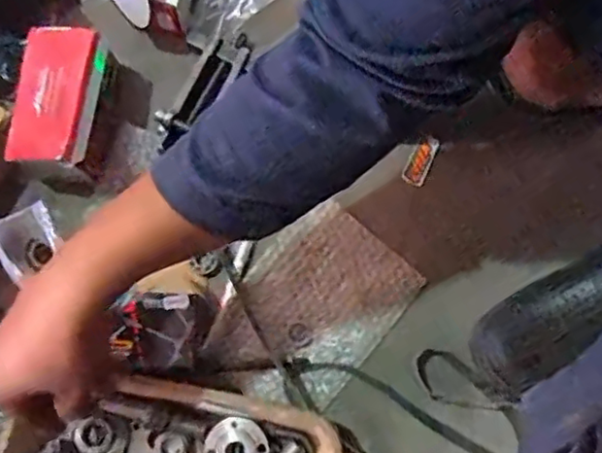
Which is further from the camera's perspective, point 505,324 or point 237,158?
point 505,324

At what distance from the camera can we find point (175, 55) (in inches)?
25.04

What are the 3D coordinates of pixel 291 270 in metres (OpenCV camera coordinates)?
(-0.009, 0.041, 0.588)

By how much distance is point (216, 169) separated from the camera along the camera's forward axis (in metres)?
0.38

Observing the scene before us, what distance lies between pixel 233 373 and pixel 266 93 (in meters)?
0.28

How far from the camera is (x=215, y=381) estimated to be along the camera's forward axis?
557 millimetres

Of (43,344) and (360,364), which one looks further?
(360,364)

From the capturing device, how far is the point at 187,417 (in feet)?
1.78

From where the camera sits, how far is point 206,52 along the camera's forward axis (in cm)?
61.2

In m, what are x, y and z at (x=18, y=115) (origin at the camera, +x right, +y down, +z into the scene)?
(-0.250, -0.098, 0.555)

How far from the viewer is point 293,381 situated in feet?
1.86

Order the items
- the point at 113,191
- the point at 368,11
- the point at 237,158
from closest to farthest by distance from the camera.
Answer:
1. the point at 368,11
2. the point at 237,158
3. the point at 113,191

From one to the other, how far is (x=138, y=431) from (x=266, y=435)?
110 mm

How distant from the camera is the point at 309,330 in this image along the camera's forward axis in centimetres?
58.1

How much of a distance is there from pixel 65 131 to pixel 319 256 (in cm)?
25.1

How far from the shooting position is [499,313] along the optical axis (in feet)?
1.88

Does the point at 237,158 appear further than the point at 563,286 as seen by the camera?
No

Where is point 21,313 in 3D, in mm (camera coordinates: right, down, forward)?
(-180, 56, 404)

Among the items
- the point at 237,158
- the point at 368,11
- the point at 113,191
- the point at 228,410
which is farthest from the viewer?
the point at 113,191

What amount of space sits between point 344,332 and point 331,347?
18 millimetres

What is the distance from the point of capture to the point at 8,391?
0.41 m

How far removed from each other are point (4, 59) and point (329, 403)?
1.482ft

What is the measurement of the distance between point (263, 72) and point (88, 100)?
0.23 m
